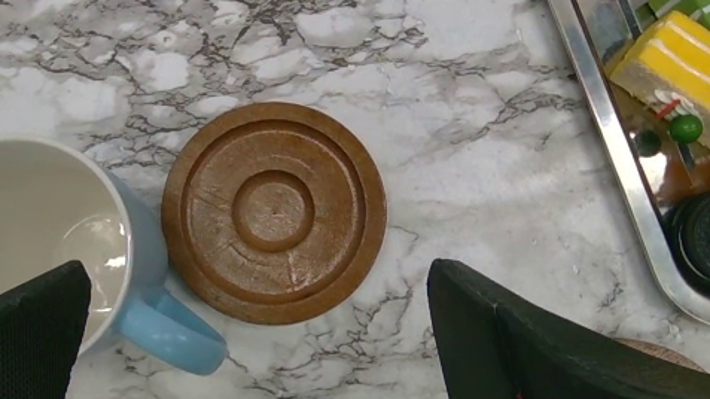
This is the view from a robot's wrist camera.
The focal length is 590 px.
Turn this photo upside down. Is the blue cup then to the right or left of the gripper?
=> right
Which vertical rule-of-thirds line is the blue cup farther from: left or right?
=> right
